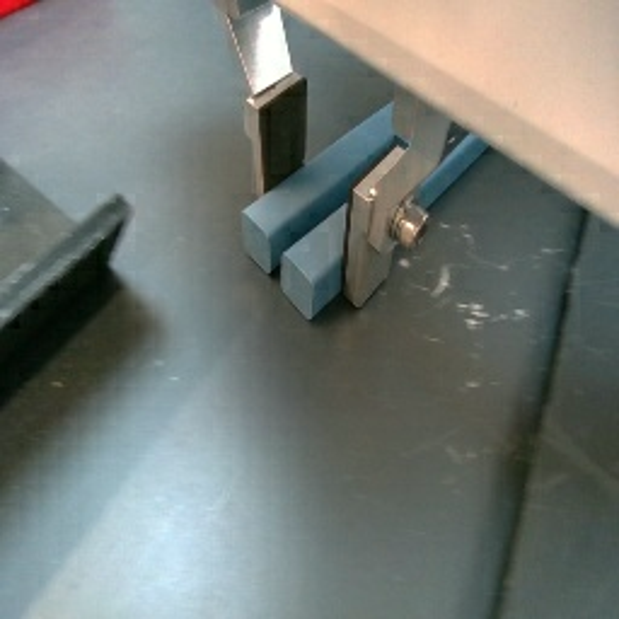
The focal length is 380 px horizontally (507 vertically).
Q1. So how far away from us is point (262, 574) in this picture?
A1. 96 mm or so.

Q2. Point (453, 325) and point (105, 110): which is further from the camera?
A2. Point (105, 110) is more distant.

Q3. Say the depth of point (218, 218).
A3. It's about 158 mm away.

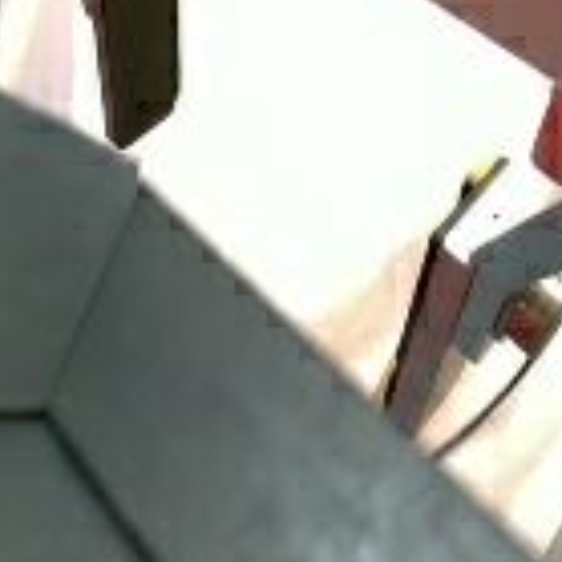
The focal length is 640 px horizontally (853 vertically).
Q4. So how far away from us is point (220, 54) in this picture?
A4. 757 mm or so.

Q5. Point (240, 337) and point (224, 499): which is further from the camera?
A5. Point (240, 337) is more distant.

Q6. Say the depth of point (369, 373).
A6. It's about 609 mm away.

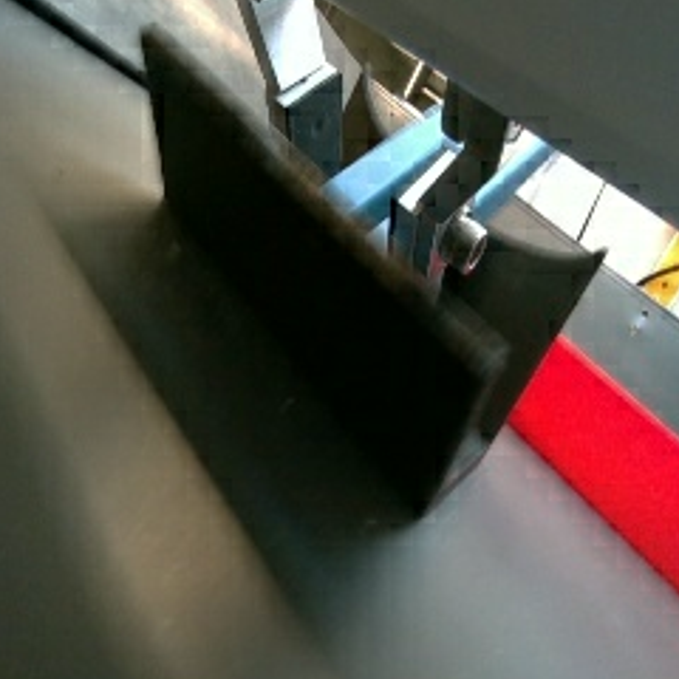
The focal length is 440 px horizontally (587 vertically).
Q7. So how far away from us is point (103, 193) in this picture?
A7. 128 mm or so.

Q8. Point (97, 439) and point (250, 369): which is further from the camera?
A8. Point (250, 369) is more distant.

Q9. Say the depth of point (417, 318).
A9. It's about 83 mm away.

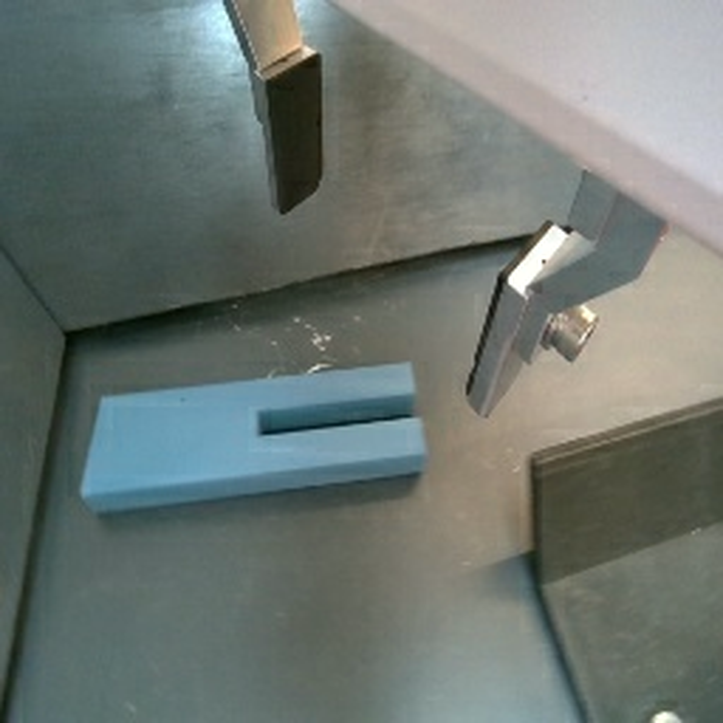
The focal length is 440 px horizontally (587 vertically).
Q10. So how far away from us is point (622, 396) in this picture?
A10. 228 mm or so.

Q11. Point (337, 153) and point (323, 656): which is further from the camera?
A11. Point (337, 153) is more distant.

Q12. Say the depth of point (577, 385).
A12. It's about 232 mm away.

